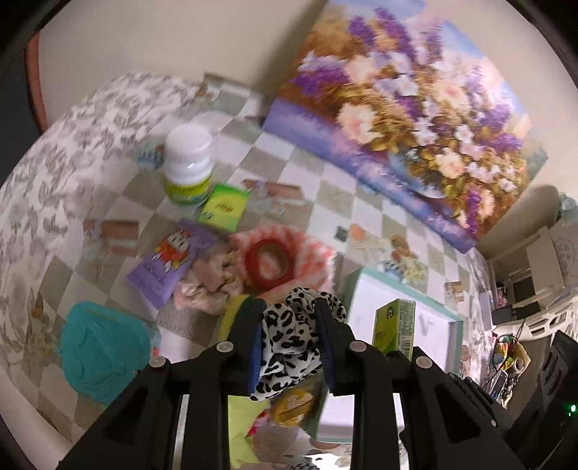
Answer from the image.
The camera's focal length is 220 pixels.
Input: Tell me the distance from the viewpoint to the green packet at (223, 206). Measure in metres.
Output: 0.26 metres.
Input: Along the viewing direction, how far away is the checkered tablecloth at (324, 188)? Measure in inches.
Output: 14 inches.
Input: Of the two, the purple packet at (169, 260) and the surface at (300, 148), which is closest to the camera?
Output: The purple packet at (169, 260).
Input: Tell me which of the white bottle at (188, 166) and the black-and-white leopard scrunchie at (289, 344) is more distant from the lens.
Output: The white bottle.
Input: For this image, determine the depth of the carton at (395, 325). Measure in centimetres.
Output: 16 centimetres.
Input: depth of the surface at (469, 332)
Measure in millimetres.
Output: 376 millimetres.
